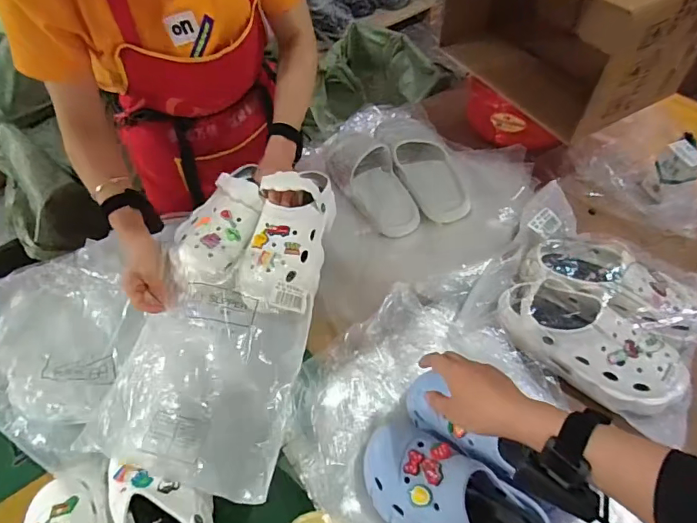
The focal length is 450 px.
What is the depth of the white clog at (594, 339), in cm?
65.4
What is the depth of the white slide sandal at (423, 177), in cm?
88.7
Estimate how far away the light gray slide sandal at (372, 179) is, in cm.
87.5
